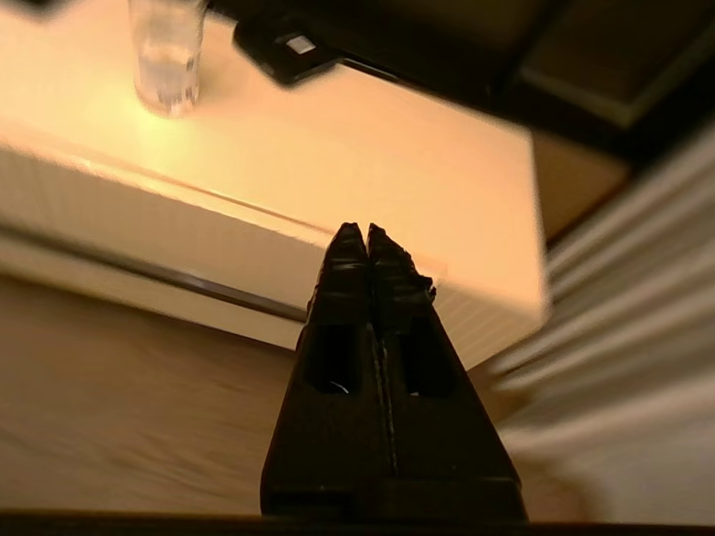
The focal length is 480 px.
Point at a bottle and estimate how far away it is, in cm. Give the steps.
Pixel: (156, 88)
Opposite edges: (135, 58), (198, 58)
Apparent span = 198 − 135 = 63 px
True span ≈ 6.2 cm
Depth = focal length × true span / apparent span = 480 × 6.2 / 63 = 47.2 cm
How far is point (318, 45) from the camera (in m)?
0.644
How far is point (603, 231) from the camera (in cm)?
85.9
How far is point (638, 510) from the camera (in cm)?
84.7
